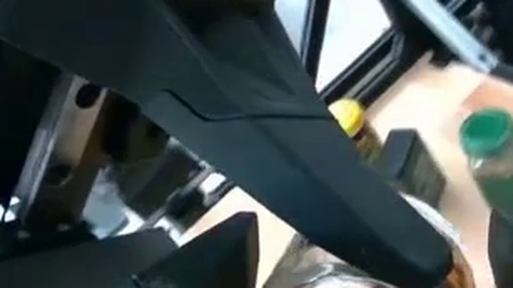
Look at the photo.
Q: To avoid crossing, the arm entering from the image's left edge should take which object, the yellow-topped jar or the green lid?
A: The yellow-topped jar.
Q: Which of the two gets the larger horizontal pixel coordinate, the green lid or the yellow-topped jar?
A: The green lid.
